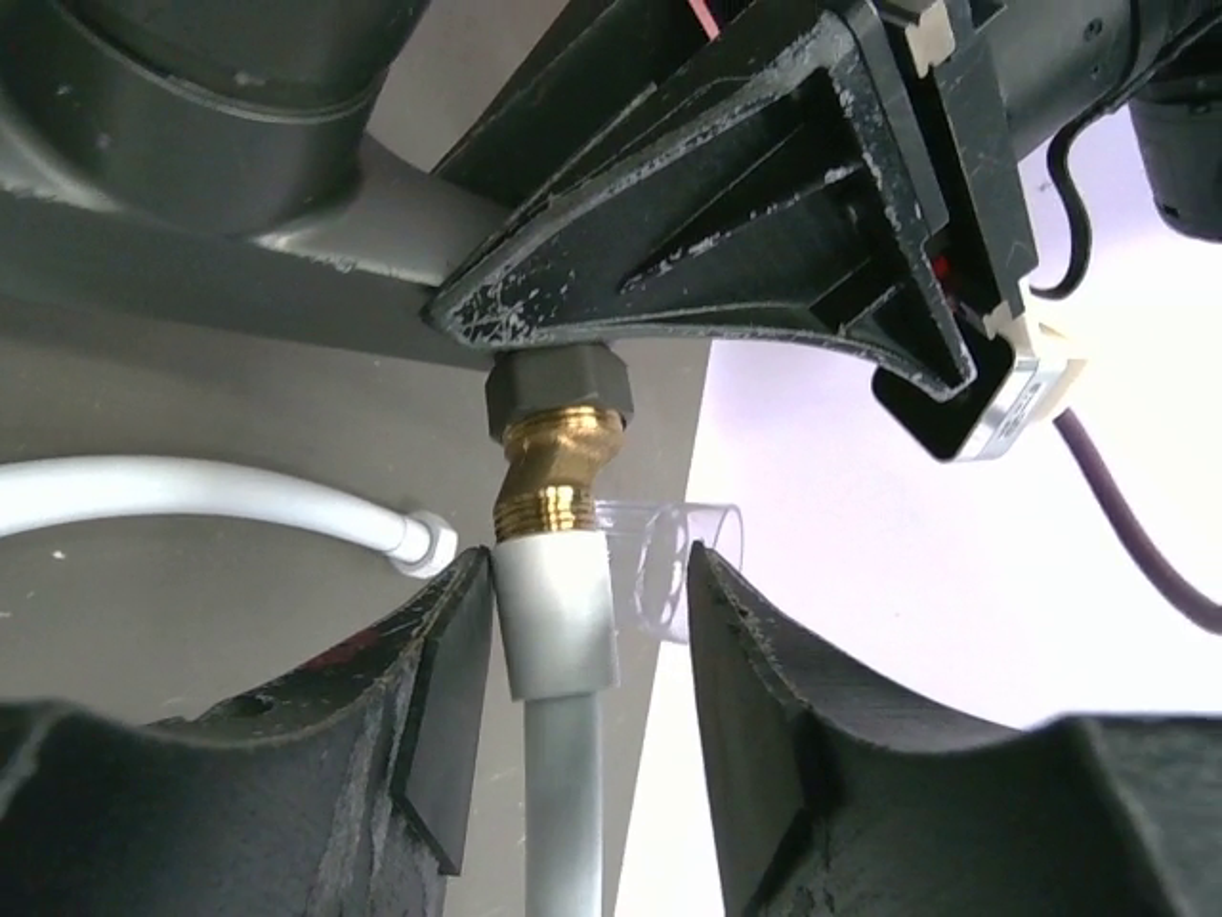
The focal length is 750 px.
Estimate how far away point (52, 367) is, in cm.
16.3
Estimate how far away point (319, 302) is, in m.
0.13
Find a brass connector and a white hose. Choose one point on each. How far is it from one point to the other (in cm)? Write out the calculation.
Brass connector: at (558, 449), depth ≈ 14.4 cm
White hose: at (52, 491), depth ≈ 15.4 cm
Gap across the image ≈ 10.6 cm
Depth gap = 15.4 - 14.4 = 1.0 cm
Total distance = √(gap across the image² + depth gap²) = √(10.6² + 1.0²) = 10.6 cm
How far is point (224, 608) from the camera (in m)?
0.21
